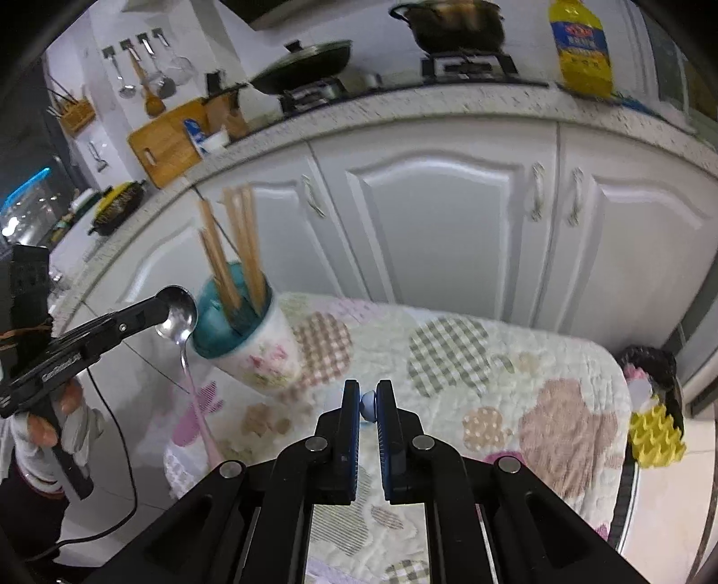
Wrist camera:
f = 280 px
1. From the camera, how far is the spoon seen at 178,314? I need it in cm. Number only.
17.5
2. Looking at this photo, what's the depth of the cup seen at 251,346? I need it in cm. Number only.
26.9
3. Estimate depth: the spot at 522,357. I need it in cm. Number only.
27.6
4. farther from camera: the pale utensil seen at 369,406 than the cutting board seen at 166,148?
no
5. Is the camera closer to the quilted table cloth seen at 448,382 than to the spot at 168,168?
yes
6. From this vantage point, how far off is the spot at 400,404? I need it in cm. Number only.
29.2
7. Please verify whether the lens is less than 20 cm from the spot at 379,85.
no
